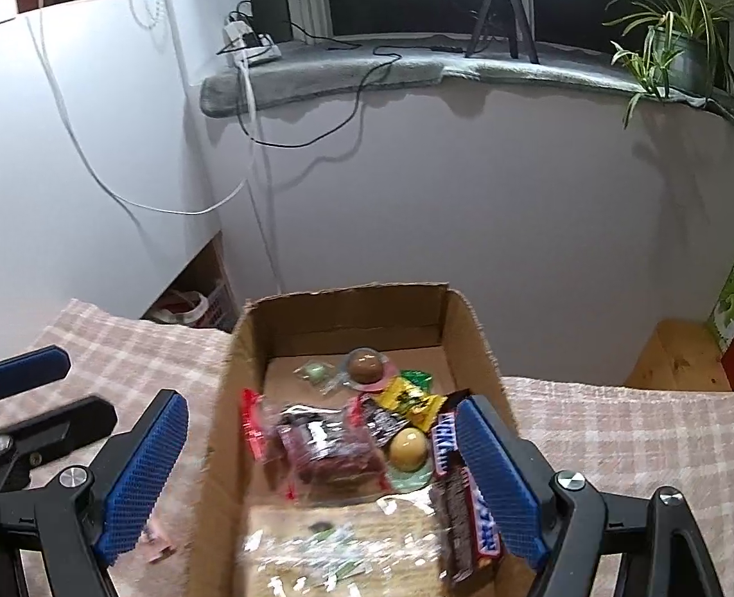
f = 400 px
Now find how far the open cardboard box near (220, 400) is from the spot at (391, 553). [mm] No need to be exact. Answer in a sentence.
That's roughly 139 mm.
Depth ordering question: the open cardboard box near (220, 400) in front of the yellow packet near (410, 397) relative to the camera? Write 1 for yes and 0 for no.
1
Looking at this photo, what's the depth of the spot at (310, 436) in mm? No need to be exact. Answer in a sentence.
The spot at (310, 436) sits about 221 mm away.
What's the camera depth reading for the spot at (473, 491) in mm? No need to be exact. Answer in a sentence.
The depth is 192 mm.
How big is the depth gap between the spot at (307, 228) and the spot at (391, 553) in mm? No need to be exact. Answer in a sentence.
That's about 577 mm.
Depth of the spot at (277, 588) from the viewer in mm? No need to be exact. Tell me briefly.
Roughly 162 mm from the viewpoint.
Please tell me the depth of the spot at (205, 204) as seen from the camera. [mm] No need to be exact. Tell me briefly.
Somewhere near 741 mm.
